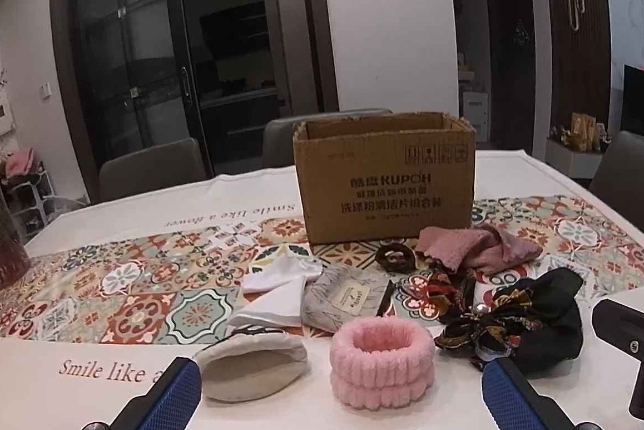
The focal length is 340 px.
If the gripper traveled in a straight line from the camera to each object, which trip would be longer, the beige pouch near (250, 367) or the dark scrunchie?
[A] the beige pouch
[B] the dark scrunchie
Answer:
B
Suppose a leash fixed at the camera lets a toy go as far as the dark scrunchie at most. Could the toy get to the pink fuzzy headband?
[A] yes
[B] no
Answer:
A
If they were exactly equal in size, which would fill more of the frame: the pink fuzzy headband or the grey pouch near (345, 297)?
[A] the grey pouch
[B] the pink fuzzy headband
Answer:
B
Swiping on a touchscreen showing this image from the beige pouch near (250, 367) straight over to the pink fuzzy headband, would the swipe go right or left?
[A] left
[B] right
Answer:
B
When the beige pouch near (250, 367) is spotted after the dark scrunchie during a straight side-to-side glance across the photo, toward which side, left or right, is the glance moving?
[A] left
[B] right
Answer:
A
